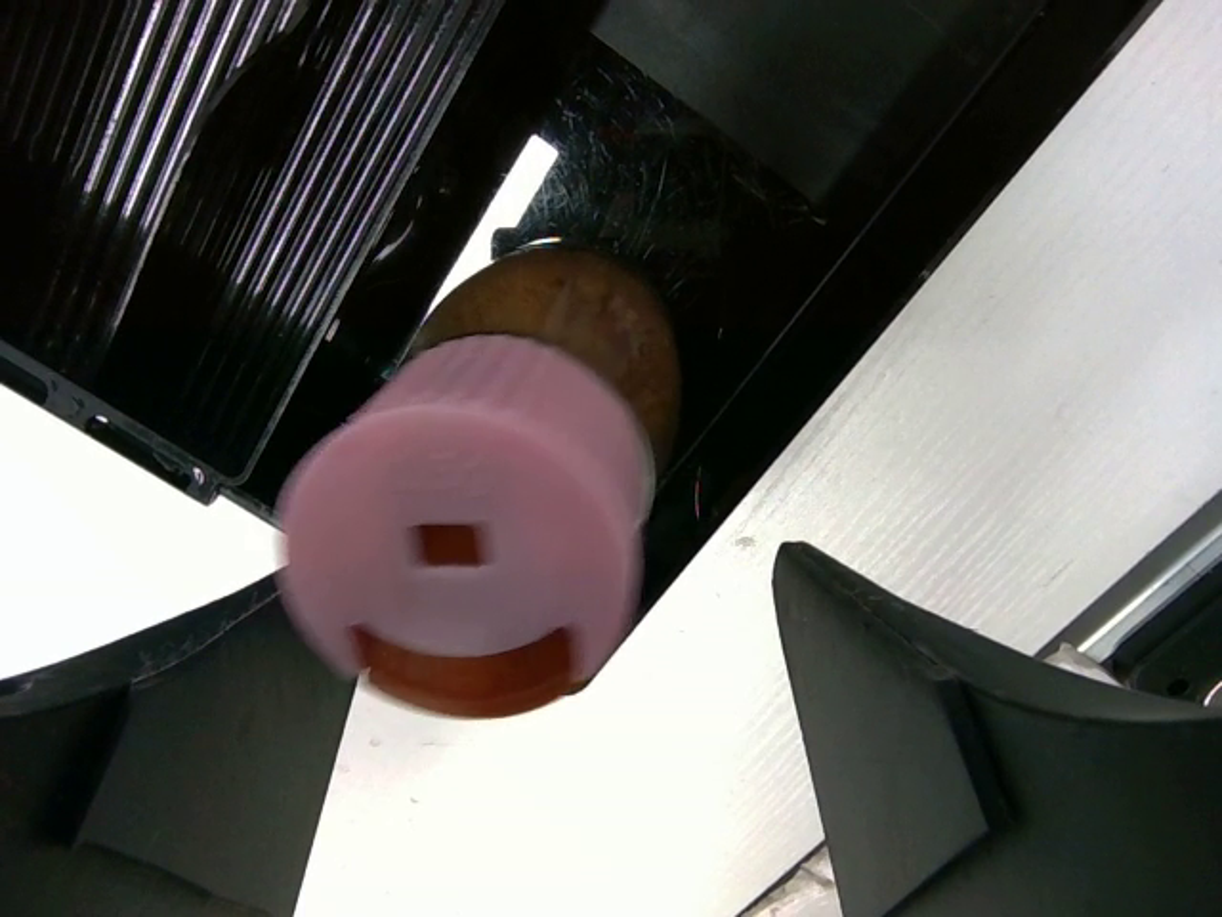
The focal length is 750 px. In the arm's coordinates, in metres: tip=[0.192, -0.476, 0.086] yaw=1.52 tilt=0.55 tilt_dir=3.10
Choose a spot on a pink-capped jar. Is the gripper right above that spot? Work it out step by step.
Pink-capped jar: at (459, 545)
Spot straight below the gripper: (576, 554)
Gap right in the image ≈ -0.012 m
Gap up in the image ≈ 0.027 m
Image right, in the arm's axes = (cos(yaw), sin(yaw)) = (cos(1.52), sin(1.52)) = (0.051, 0.999)
Image up, in the arm's axes = (-sin(yaw), cos(yaw)) = (-0.999, 0.051)
Move = gap right × image right + gap up × image up = -0.012 × (0.051, 0.999) + 0.027 × (-0.999, 0.051) = (-0.028, -0.011) m
Goal = tip + move = (0.192, -0.476) + (-0.028, -0.011) = (0.164, -0.487) m
Length of the move = √((-0.028)² + (-0.011)²) = 0.030 m
Lined up (within 0.02 m)? 0.030 ≥ 0.02, so no
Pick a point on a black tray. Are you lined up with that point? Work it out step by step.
Black tray: at (230, 230)
Spot straight below the gripper: (576, 554)
Gap right in the image ≈ -0.079 m
Gap up in the image ≈ 0.061 m
Image right, in the arm's axes = (cos(yaw), sin(yaw)) = (cos(1.52), sin(1.52)) = (0.051, 0.999)
Image up, in the arm's axes = (-sin(yaw), cos(yaw)) = (-0.999, 0.051)
Move = gap right × image right + gap up × image up = -0.079 × (0.051, 0.999) + 0.061 × (-0.999, 0.051) = (-0.065, -0.076) m
Goal = tip + move = (0.192, -0.476) + (-0.065, -0.076) = (0.127, -0.552) m
Length of the move = √((-0.065)² + (-0.076)²) = 0.100 m
Lined up (within 0.02 m)? 0.100 ≥ 0.02, so no
